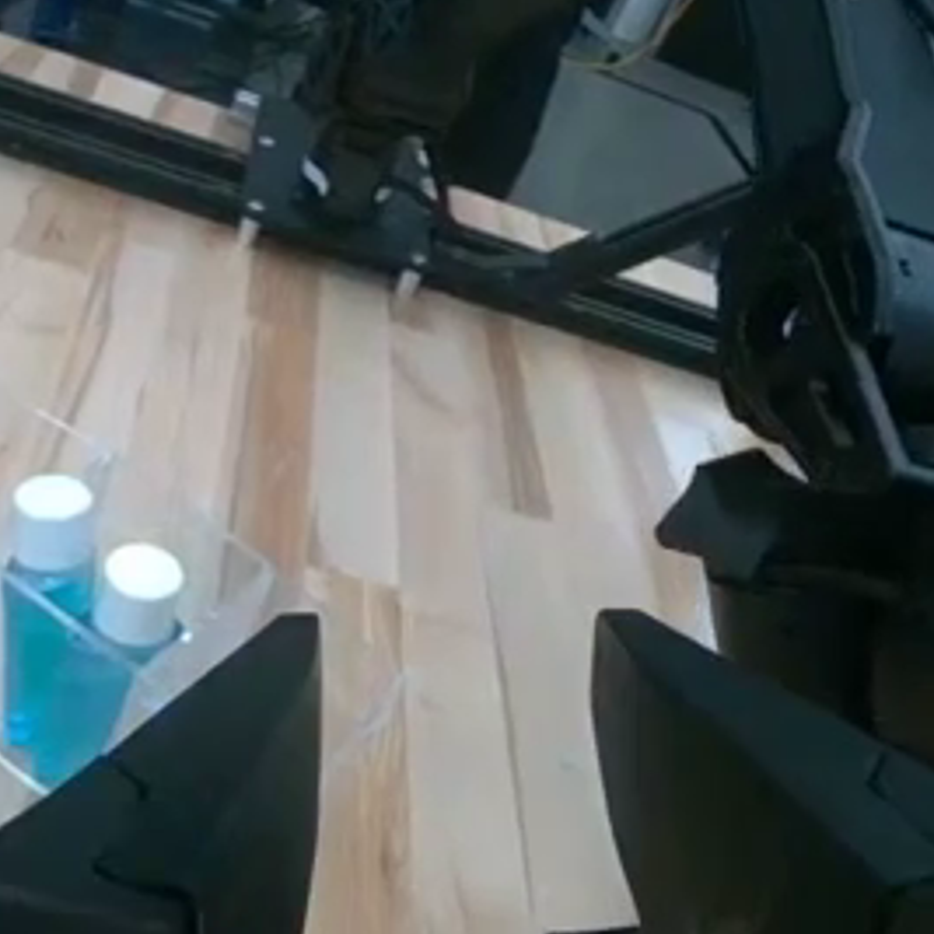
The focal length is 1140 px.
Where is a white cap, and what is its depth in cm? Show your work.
Pixel: (138, 589)
Opposite edges: (130, 646), (146, 543)
Size in pixels = √((146 - 130)² + (646 - 543)²) = 104 px
True size ≈ 3.0 cm
Depth = focal length × true size / size in pixels = 1140 × 3.0 / 104 = 32.9 cm
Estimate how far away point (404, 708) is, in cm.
45.1
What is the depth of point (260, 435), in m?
0.56
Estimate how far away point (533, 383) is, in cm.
69.6
